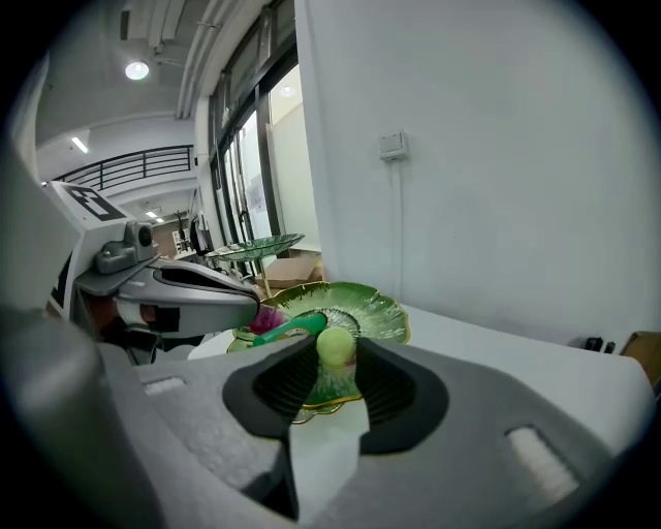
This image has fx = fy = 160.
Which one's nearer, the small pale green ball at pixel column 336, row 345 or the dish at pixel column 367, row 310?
small pale green ball
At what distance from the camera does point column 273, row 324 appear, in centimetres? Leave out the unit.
15.7
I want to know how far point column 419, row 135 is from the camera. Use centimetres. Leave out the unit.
35.3
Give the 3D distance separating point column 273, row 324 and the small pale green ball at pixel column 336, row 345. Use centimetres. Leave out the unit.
8.6
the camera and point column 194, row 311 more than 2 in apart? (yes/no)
Yes.
